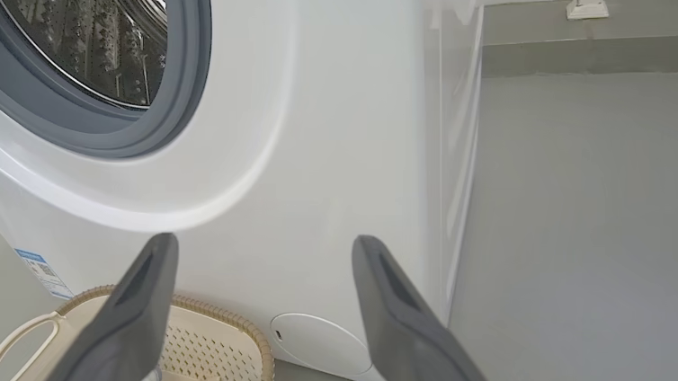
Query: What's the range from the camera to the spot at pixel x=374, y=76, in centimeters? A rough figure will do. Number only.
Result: 25
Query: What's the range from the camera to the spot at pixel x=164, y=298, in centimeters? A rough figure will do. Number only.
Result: 9
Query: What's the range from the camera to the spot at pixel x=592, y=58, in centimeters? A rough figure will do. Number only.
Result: 97
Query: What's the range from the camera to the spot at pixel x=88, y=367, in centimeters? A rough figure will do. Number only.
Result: 6
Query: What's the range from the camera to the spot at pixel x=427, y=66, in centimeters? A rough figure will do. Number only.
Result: 26
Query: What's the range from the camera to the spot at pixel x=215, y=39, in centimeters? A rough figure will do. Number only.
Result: 29
